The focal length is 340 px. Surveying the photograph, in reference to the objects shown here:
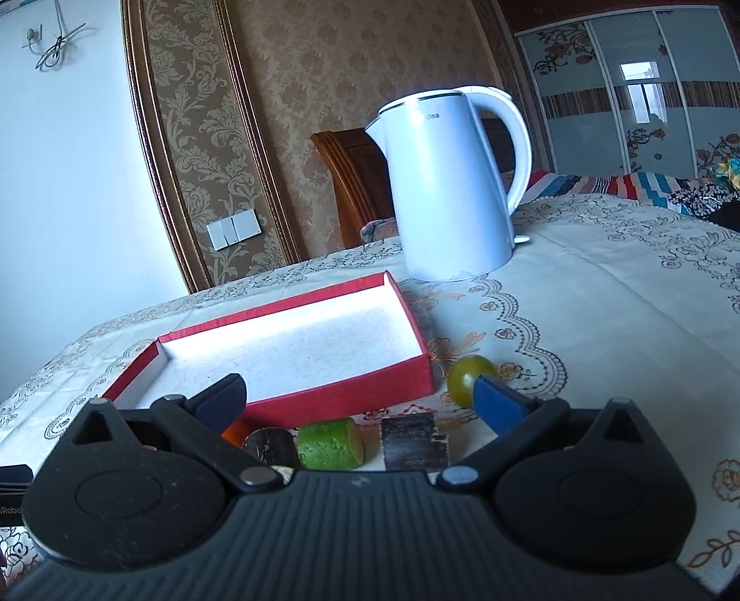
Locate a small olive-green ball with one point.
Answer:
[469, 379]

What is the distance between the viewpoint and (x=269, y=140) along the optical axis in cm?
116.3

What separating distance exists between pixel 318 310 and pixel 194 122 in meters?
0.932

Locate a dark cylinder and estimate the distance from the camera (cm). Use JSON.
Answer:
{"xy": [270, 447], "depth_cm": 17.6}

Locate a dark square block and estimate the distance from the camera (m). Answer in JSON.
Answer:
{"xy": [414, 442], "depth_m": 0.156}

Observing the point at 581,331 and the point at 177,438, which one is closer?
the point at 177,438

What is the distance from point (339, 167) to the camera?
1244 millimetres

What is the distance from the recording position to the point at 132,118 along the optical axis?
81.6 cm

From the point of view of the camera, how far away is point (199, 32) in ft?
2.863

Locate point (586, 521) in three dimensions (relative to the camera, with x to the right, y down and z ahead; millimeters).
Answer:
(37, 37, 37)

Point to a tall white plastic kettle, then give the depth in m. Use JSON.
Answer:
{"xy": [451, 185], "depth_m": 0.382}

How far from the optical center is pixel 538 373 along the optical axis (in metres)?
0.209

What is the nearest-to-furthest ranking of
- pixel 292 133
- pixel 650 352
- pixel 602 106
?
1. pixel 650 352
2. pixel 292 133
3. pixel 602 106

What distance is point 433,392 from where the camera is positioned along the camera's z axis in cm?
22.6

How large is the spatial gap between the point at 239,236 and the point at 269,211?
0.145m

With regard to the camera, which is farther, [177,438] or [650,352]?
[650,352]

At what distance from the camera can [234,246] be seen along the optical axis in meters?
1.077

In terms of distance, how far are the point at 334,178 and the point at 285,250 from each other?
336 millimetres

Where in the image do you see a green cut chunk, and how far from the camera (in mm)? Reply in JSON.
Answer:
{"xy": [330, 444], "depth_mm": 173}

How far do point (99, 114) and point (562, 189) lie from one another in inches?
82.84

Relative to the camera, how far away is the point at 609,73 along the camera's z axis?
205.6 cm

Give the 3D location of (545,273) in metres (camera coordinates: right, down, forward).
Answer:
(0.207, -0.020, 0.343)
